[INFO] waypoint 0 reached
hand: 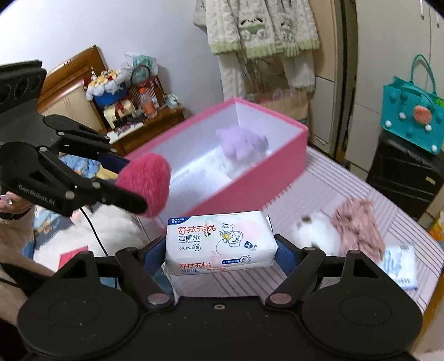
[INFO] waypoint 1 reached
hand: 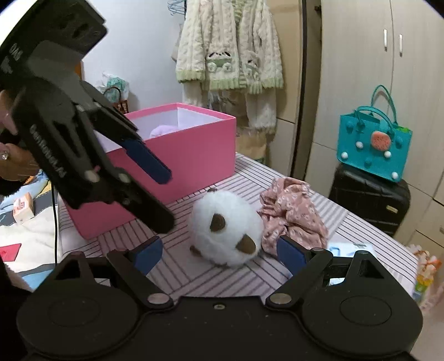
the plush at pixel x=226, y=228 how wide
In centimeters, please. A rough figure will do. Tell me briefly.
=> 8 centimeters, roughly.
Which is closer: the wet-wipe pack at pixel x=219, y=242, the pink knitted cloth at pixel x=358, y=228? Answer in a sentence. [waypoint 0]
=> The nearer one is the wet-wipe pack.
